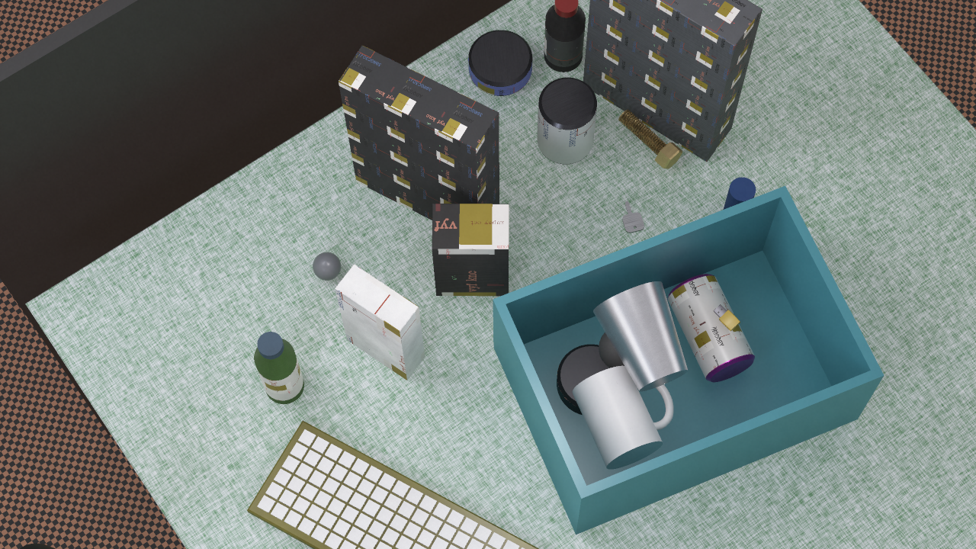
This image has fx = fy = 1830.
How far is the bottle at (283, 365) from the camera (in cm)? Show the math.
Real span: about 4.8 cm
Edges: (259, 374), (297, 361)
Span in pixels = sqrt((297 - 259)^2 + (374 - 361)^2) = 40 px
Distance from the camera = focal length * real span / span in pixels = 1830 * 4.8 / 40 = 219.6 cm
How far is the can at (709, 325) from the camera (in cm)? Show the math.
Real span: about 13.0 cm
Edges: (687, 280), (734, 375)
Span in pixels = sqrt((734 - 687)^2 + (375 - 280)^2) = 106 px
Distance from the camera = focal length * real span / span in pixels = 1830 * 13.0 / 106 = 224.4 cm
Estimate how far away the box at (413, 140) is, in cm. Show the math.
Real span: about 21.9 cm
Edges: (342, 105), (498, 183)
Span in pixels = sqrt((498 - 342)^2 + (183 - 105)^2) = 174 px
Distance from the camera = focal length * real span / span in pixels = 1830 * 21.9 / 174 = 230.3 cm
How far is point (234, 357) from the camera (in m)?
2.301
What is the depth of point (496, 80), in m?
2.404
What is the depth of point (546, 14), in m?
2.370
